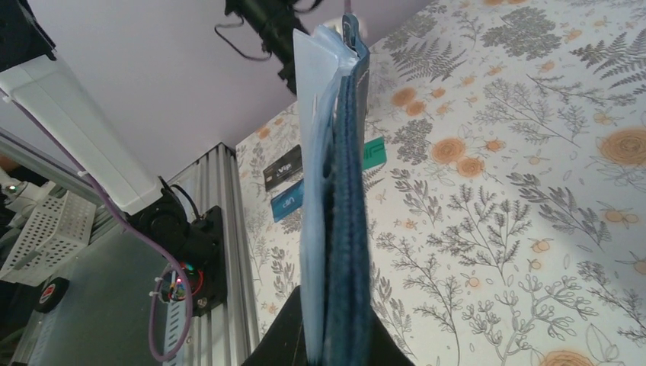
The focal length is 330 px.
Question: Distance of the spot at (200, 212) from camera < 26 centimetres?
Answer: no

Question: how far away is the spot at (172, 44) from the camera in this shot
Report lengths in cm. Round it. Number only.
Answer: 60

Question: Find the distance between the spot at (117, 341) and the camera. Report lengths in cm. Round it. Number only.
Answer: 54

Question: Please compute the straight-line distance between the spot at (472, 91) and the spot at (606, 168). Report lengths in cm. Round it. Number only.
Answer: 19

